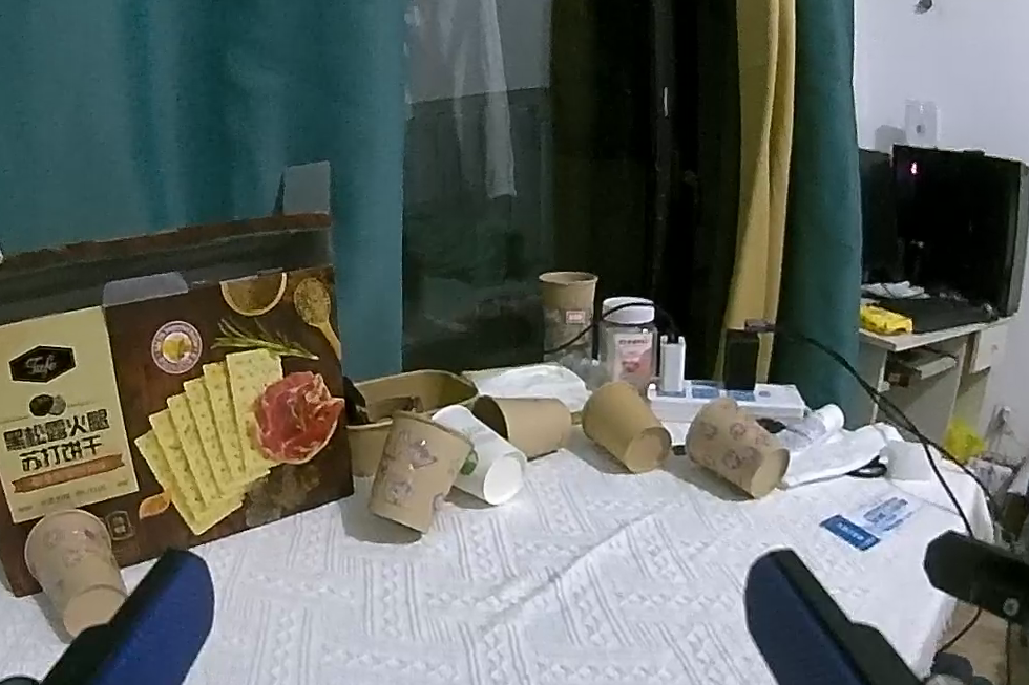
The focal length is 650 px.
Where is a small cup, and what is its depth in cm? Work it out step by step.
Position in the image: (621, 423)
Opposite edges: (592, 393), (662, 462)
Apparent size = sqrt((662 - 592)^2 + (462 - 393)^2) = 98 px
Real size ≈ 9.9 cm
Depth = focal length * real size / apparent size = 650 * 9.9 / 98 = 65.7 cm
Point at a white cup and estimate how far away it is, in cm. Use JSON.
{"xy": [492, 470], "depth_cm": 56.0}
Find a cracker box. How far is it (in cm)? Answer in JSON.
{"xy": [160, 385], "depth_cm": 45.6}
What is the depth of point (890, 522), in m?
0.490
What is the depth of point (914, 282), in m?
1.592
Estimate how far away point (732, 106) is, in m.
1.087
